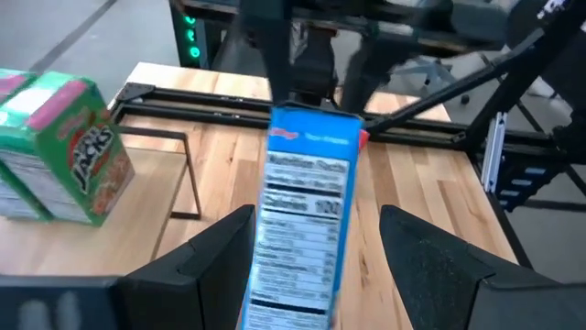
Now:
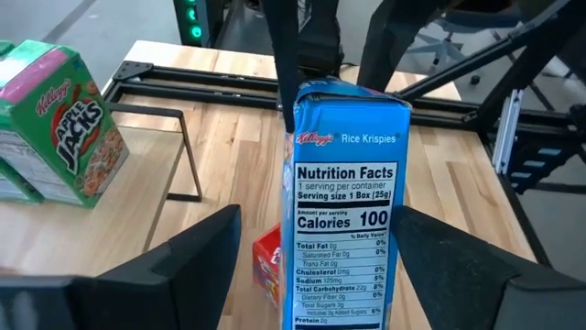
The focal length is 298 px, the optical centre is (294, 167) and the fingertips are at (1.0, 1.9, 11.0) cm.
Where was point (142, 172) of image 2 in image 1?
[147, 192]
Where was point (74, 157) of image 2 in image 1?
[86, 178]
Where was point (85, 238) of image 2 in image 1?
[93, 255]
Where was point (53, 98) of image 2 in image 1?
[72, 124]
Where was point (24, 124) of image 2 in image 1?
[45, 148]
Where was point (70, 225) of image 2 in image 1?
[79, 242]
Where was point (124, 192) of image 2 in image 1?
[130, 211]
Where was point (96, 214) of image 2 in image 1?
[103, 231]
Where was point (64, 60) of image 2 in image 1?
[83, 89]
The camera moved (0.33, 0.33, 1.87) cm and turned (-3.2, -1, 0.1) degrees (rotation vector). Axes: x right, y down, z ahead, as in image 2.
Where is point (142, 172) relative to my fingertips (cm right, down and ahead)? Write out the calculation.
Same point in image 1: (147, 192)
Lens distortion: small
With the camera's turn undone = (147, 192) rotated by (3.2, 1, -0.1) degrees = (154, 175)
Shift in x = 154 - 142 = 12 px
Pixels from centre = 154 - 294 = -140 px
Depth = (focal length * move right - pixels from centre * move ahead) / shift = (298 * 0.33 - (-140) * 1.87) / 12 = (98.34 - (-261.8)) / 12 = 360.14 / 12 = 30.0 cm
Right of the camera ≈ -15.5 cm
Down from the camera ≈ 0.5 cm
From the fingertips = (right, down, depth) - fingertips = (-15.5, 0.5, 30.0) - (1.0, 1.9, 11.0) = (-16.5, -1.4, 19.0) cm
Is that point where the fingertips would close? no
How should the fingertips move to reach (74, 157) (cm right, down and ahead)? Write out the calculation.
Same point in image 1: (86, 178)
Lens distortion: small
With the camera's turn undone = (86, 178) rotated by (3.2, 1, -0.1) degrees = (94, 162)
Shift in x = 94 - 74 = 20 px
Pixels from centre = 94 - 294 = -200 px
Depth = (focal length * move right - pixels from centre * move ahead) / shift = (298 * 0.33 - (-200) * 1.87) / 20 = (98.34 - (-374)) / 20 = 472.34 / 20 = 23.6 cm
Right of the camera ≈ -17.7 cm
Down from the camera ≈ -0.8 cm
From the fingertips = (right, down, depth) - fingertips = (-17.7, -0.8, 23.6) - (1.0, 1.9, 11.0) = (-18.7, -2.7, 12.6) cm
Is that point where the fingertips would close? no
